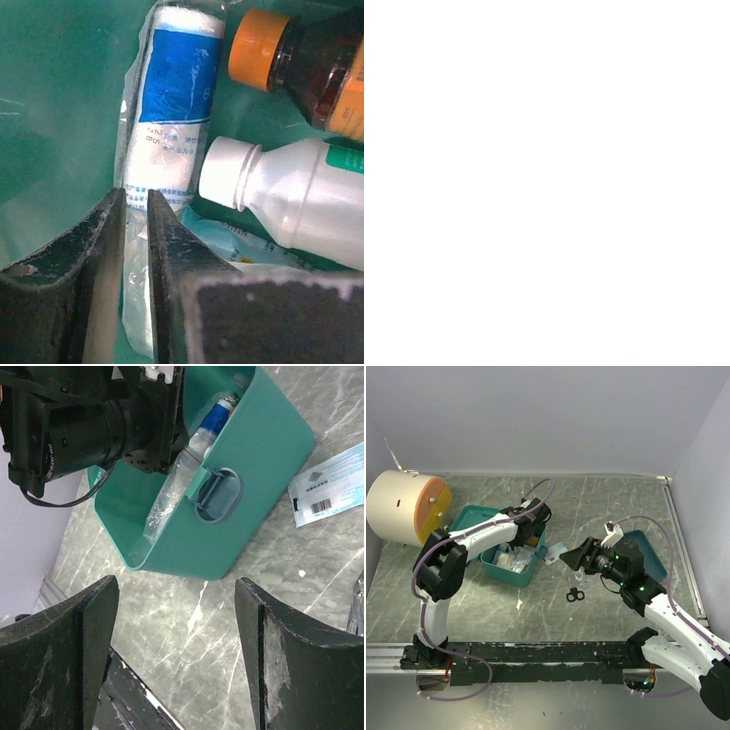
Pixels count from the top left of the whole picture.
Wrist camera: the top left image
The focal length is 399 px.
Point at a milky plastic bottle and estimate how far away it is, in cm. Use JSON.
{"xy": [356, 210], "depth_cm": 13.6}
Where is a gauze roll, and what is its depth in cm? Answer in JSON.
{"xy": [175, 97], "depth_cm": 15.6}
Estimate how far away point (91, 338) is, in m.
0.072
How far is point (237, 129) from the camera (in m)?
0.190
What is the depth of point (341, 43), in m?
0.125
